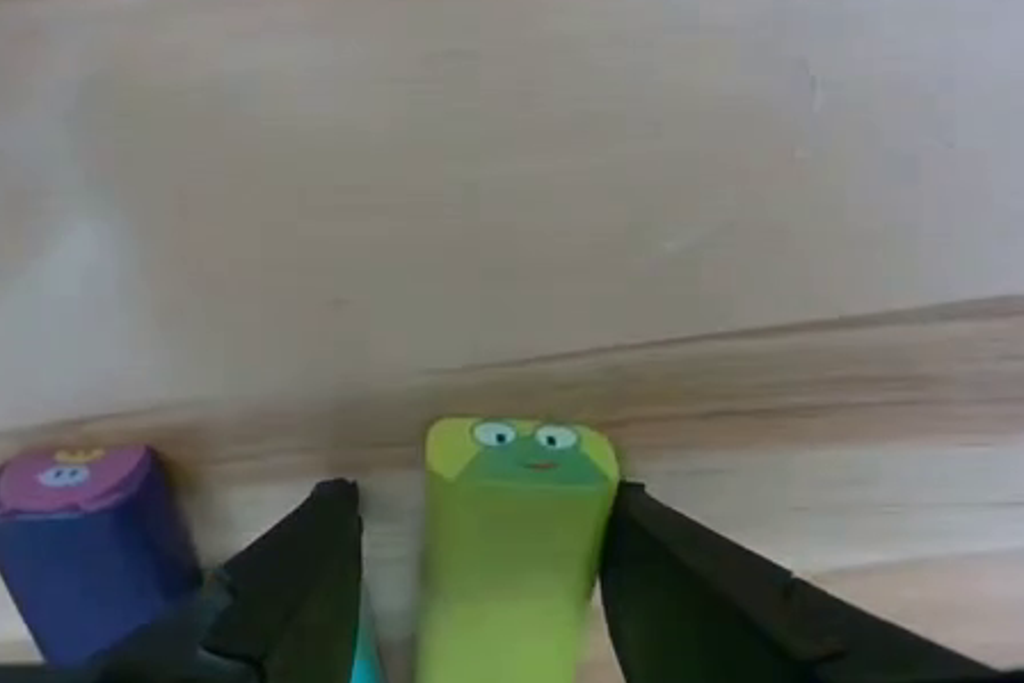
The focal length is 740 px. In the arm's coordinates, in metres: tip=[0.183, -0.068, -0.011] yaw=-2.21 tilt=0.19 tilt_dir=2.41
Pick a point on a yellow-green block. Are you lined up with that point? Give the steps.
Yellow-green block: pixel (510, 547)
Going straight down, the gripper lands at: (481, 513)
Error right in the picture ~ 0.003 m
Error up in the picture ~ 0.005 m, ignoring height (the point only appears below the landing spot because of the viewpoint)
Picture right, in the arm's axes = (cos(yaw), sin(yaw)) = (cos(-2.21), sin(-2.21)) = (-0.597, -0.803)
Picture up, in the arm's axes = (-sin(yaw), cos(yaw)) = (0.803, -0.597)
Move = error right * picture right + error up * picture up = 0.003 * (-0.597, -0.803) + 0.005 * (0.803, -0.597) = (0.002, -0.005) m
New position = tip + move = (0.183, -0.068) + (0.002, -0.005) = (0.185, -0.073) m
Distance to move = sqrt(0.002**2 + (-0.005)**2) = 0.005 m
Lined up (within 0.02 m)? 0.005 < 0.02, so yes
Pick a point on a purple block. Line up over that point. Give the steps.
Purple block: pixel (85, 535)
Going straight down, the gripper lands at: (481, 513)
Error right in the picture ~ -0.055 m
Error up in the picture ~ 0.002 m
Picture right, in the arm's axes = (cos(yaw), sin(yaw)) = (cos(-2.21), sin(-2.21)) = (-0.597, -0.803)
Picture up, in the arm's axes = (-sin(yaw), cos(yaw)) = (0.803, -0.597)
Move = error right * picture right + error up * picture up = -0.055 * (-0.597, -0.803) + 0.002 * (0.803, -0.597) = (0.034, 0.043) m
New position = tip + move = (0.183, -0.068) + (0.034, 0.043) = (0.217, -0.025) m
Distance to move = sqrt(0.034**2 + 0.043**2) = 0.055 m
Lined up to begin with (within 0.02 m)? 0.055 >= 0.02, so no
